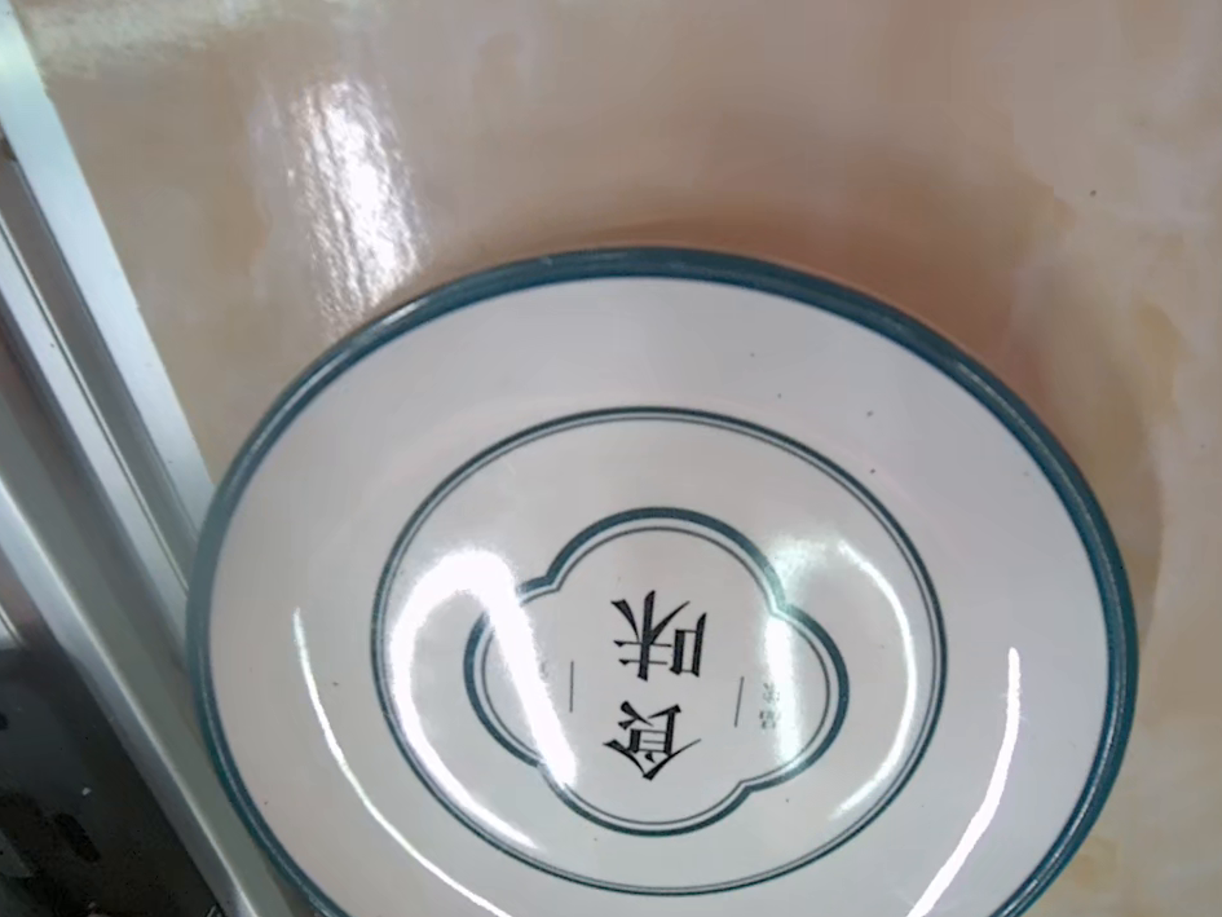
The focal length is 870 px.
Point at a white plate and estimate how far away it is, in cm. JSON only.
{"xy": [669, 657], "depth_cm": 17.8}
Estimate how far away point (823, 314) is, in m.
0.13
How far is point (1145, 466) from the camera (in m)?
0.16
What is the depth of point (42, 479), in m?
0.18
